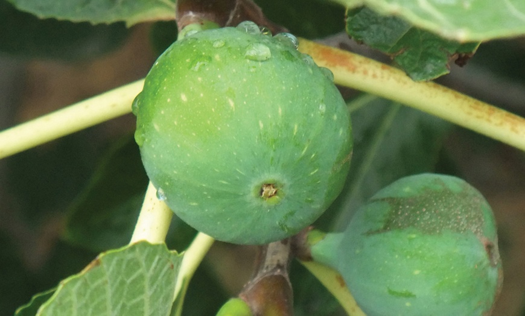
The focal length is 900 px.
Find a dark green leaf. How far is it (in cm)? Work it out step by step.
Location: (405, 43)
Edges: (346, 20), (468, 55)
Size in pixels = √((468 − 346)² + (55 − 20)²) = 127 px
Actual size ≈ 2.8 cm
Depth = focal length × actual size / size in pixels = 900 × 2.8 / 127 = 19.8 cm
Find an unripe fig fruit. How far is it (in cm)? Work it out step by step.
Location: (244, 134)
Edges: (168, 49), (316, 218)
Size in pixels = √((316 − 168)² + (218 − 49)²) = 225 px
Actual size ≈ 4.3 cm
Depth = focal length × actual size / size in pixels = 900 × 4.3 / 225 = 17.2 cm
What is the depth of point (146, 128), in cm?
17.7
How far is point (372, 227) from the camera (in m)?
0.21
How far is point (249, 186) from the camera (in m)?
0.18
